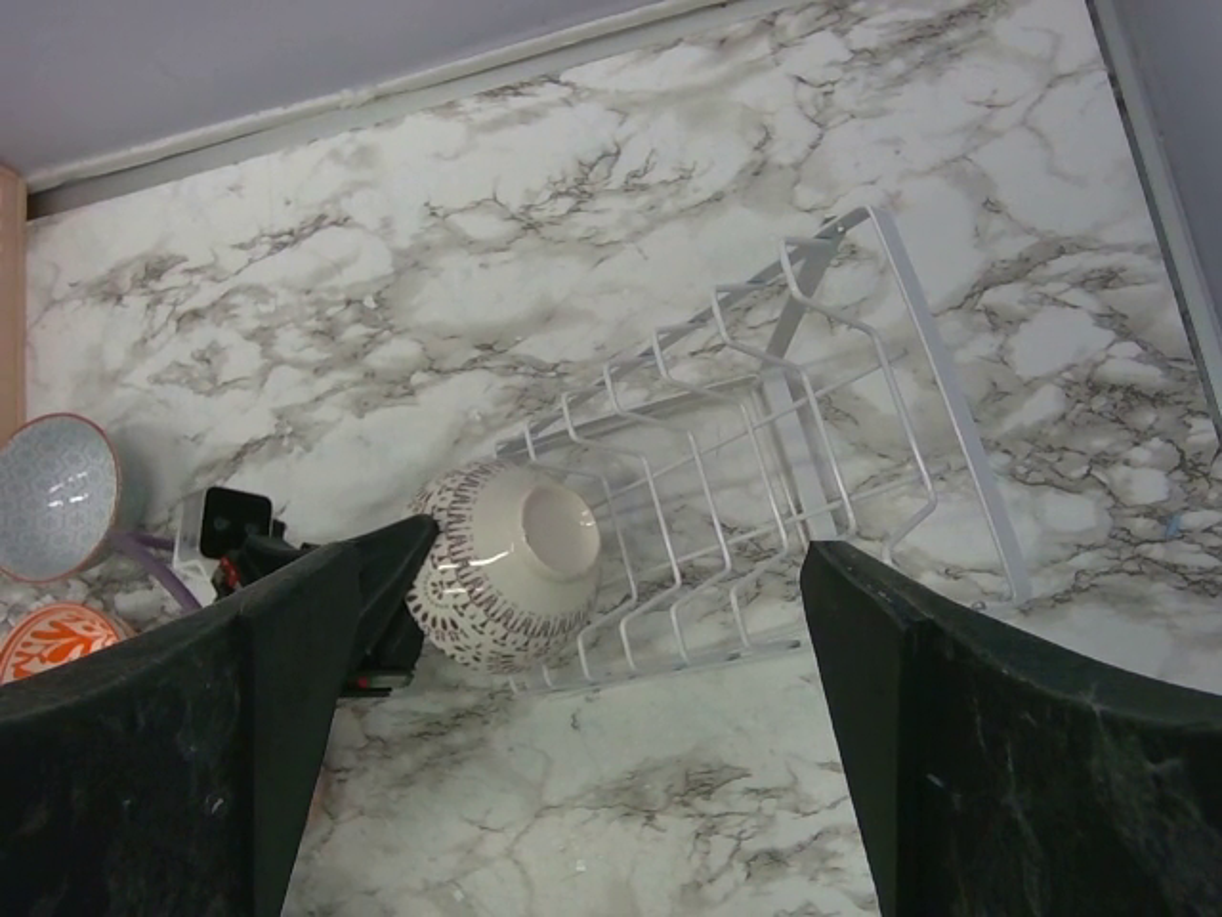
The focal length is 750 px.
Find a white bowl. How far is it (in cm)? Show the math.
Position in the image: (506, 583)
Endpoints: (499, 673), (508, 465)
Apparent size = √((508 - 499)² + (673 - 465)²) = 208 px
True size ≈ 10.1 cm
Depth = focal length × true size / apparent size = 750 × 10.1 / 208 = 36.4 cm
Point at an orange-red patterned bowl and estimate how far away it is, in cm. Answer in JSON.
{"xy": [62, 631], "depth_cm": 51.5}
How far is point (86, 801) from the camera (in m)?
0.071
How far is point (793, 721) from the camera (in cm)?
44.6
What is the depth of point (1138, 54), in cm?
46.4
